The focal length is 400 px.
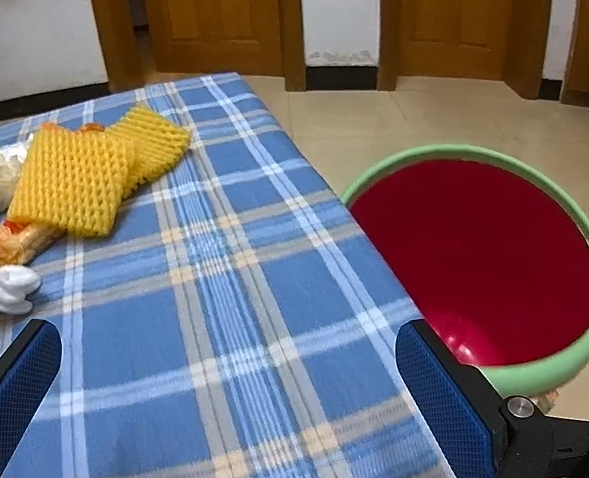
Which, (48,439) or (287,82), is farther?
(287,82)

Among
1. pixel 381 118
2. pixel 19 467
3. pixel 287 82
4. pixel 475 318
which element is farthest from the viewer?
pixel 287 82

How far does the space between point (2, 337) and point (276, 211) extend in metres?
0.19

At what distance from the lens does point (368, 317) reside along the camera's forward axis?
0.20 metres

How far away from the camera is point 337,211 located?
10.26 inches

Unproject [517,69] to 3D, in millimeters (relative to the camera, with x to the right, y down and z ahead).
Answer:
(1306, -911, 1865)

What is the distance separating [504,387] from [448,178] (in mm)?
232

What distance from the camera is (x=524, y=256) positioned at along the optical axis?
36.2cm

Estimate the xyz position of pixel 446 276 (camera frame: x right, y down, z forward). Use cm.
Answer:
(17.9, 4.6, 44.6)

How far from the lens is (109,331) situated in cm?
19.0

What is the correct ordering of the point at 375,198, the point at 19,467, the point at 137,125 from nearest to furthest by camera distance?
1. the point at 19,467
2. the point at 137,125
3. the point at 375,198

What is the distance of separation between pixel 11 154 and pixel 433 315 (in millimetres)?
501

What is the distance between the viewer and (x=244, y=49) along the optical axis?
6.283 ft

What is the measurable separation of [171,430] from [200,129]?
10.96 inches

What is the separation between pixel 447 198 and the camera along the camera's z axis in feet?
1.25

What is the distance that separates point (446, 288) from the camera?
0.46 meters

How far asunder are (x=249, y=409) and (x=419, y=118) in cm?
166.7

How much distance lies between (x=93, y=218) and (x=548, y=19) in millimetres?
2275

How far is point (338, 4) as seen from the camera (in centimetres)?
155.1

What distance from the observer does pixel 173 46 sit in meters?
1.98

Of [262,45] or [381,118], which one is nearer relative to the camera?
[381,118]

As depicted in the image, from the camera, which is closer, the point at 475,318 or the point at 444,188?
the point at 444,188

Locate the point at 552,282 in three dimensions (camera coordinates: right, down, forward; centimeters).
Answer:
(24.9, 4.6, 32.3)
